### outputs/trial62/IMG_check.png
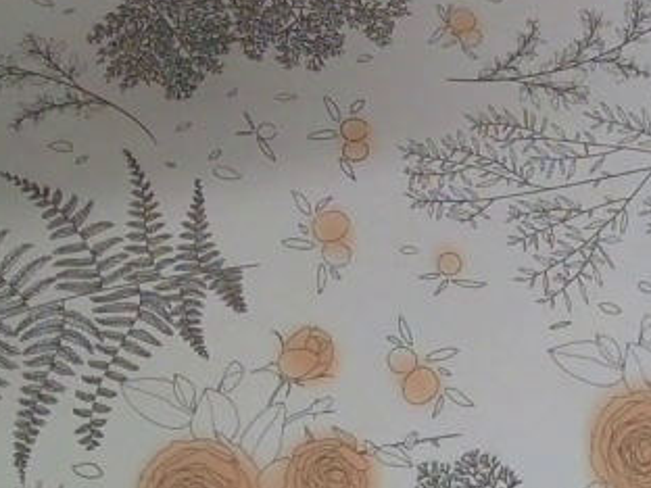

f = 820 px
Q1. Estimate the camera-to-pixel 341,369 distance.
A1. roughly 27.5 cm

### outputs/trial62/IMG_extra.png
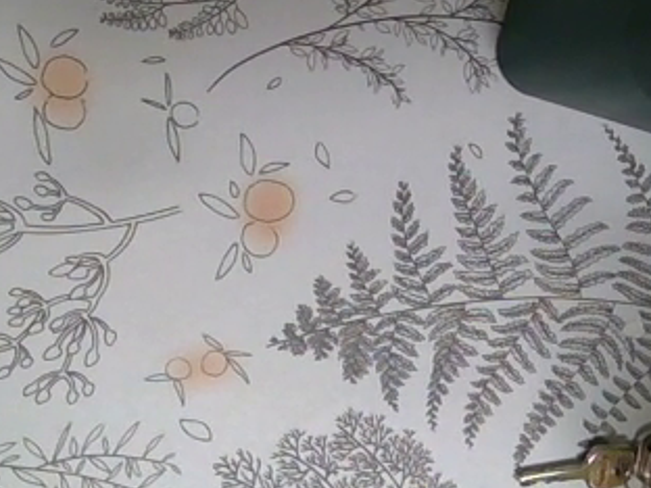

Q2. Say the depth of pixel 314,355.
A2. roughly 21.8 cm

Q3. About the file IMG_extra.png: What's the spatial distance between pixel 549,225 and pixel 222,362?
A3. roughly 9.8 cm

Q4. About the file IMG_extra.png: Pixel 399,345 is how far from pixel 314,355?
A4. roughly 2.4 cm

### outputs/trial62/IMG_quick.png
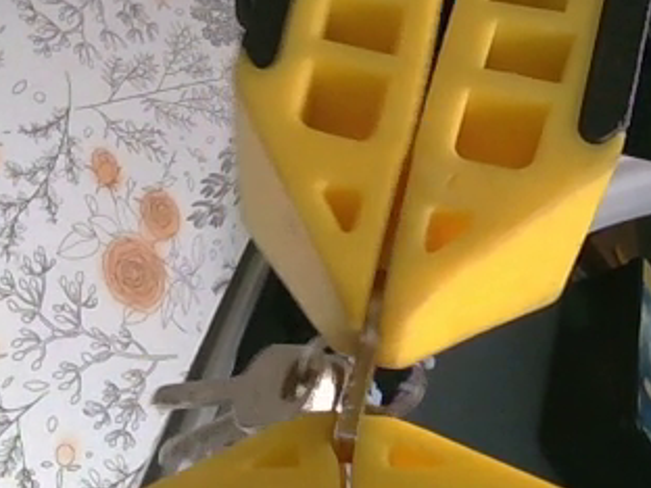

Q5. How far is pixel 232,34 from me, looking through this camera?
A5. roughly 54.8 cm

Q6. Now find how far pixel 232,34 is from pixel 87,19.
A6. roughly 12.9 cm

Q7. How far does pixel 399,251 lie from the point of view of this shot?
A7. roughly 10.0 cm

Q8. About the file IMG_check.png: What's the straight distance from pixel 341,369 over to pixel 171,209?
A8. roughly 8.0 cm

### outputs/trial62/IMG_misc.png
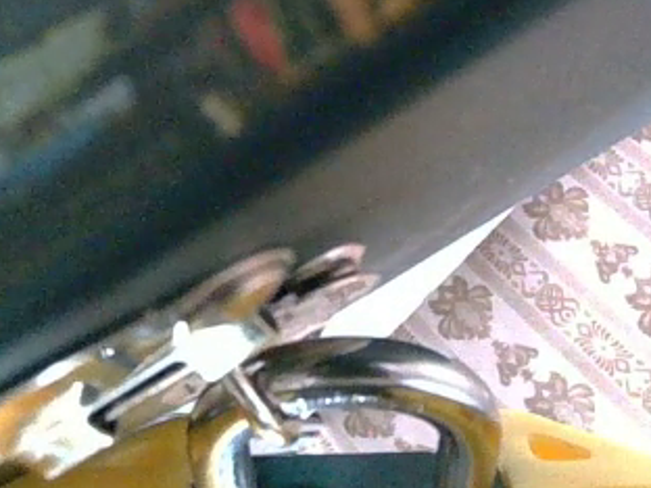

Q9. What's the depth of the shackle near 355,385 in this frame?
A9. roughly 6.9 cm

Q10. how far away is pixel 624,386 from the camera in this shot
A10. roughly 77.8 cm

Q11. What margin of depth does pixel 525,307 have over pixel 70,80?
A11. roughly 78.4 cm

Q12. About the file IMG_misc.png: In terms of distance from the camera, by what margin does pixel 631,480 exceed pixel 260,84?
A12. roughly 2.9 cm

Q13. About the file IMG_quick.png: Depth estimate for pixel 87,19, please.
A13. roughly 44.1 cm

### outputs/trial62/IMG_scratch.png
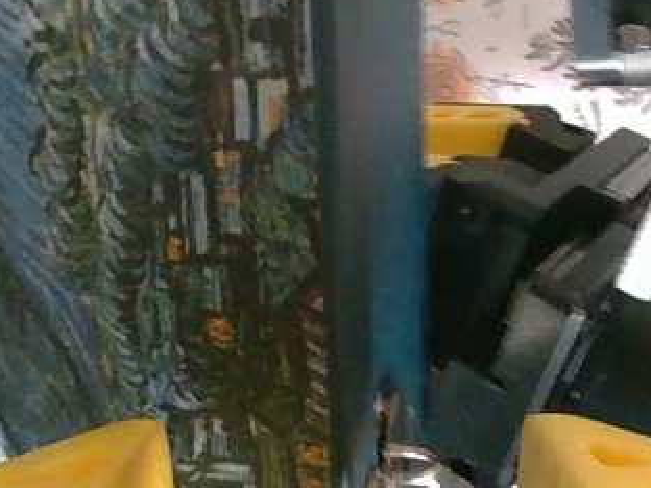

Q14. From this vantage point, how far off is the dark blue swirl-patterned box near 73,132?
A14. roughly 10.5 cm

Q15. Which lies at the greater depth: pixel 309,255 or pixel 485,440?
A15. pixel 485,440

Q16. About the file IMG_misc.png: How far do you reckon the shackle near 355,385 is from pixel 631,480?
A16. roughly 2.7 cm

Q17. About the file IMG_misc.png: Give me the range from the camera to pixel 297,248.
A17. roughly 6.1 cm

